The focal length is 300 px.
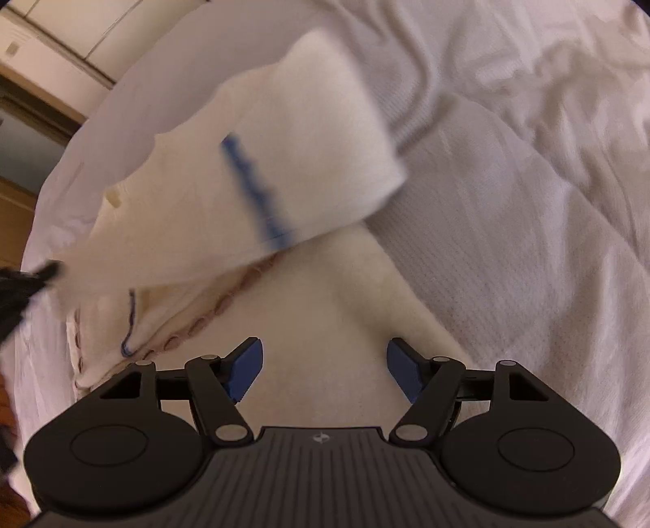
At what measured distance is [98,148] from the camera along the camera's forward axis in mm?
451

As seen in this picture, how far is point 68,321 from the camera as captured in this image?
0.327m

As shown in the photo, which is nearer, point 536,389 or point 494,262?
point 536,389

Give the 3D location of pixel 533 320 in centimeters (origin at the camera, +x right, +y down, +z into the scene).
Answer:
(10.2, 2.1, 11.8)

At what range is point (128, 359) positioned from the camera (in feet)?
0.717

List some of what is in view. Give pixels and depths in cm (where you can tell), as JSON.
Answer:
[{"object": "white bedsheet", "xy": [508, 203], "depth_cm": 14.0}, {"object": "cream sweater", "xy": [309, 171]}]

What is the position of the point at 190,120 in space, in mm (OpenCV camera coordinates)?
(-141, -169, 277)

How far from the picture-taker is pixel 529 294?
0.123m

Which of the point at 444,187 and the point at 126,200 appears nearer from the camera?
the point at 444,187

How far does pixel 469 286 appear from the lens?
0.139m

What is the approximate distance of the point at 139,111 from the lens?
39.5 centimetres

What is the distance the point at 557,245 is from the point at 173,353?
26.3cm

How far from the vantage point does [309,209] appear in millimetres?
176

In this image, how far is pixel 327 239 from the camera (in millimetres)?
173

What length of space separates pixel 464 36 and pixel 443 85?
62 millimetres

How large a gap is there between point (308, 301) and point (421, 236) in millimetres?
72

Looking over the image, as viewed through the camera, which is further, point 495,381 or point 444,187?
point 444,187

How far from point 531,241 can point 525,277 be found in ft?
0.067
